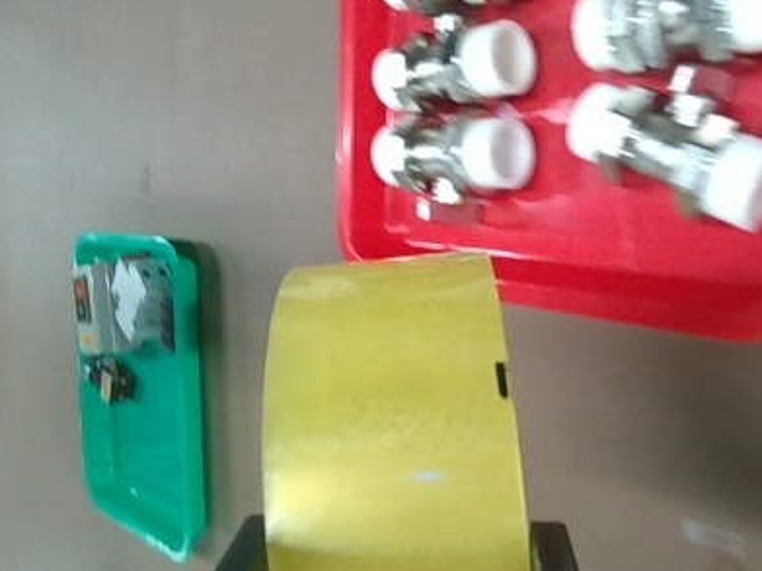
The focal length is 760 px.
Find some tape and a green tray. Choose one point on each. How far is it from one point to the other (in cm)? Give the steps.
Tape: pixel (398, 527), depth ≈ 13.6 cm
Green tray: pixel (141, 439), depth ≈ 85.3 cm
Gap across the image ≈ 37.5 cm
Depth gap = 85.3 - 13.6 = 71.7 cm
Distance = √(gap across the image² + depth gap²) = √(37.5² + 71.7²) = 80.9 cm
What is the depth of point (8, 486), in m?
1.217
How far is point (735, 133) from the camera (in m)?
0.334
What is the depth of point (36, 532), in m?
1.143
